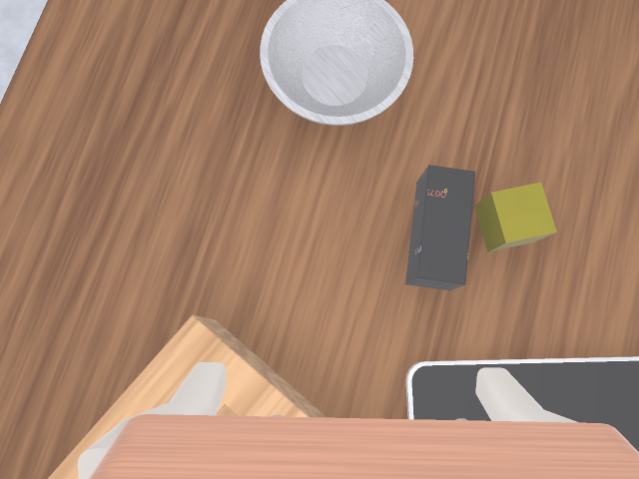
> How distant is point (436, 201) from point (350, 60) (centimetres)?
11.0
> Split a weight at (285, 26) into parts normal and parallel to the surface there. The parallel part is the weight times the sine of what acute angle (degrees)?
62
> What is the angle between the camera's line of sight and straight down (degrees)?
11
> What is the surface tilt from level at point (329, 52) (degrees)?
0
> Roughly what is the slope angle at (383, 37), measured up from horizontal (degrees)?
54
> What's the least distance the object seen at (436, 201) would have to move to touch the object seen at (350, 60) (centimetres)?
3.9
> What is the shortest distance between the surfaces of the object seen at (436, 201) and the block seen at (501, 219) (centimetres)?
1.0
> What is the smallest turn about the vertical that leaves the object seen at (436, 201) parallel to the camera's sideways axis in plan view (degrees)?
82
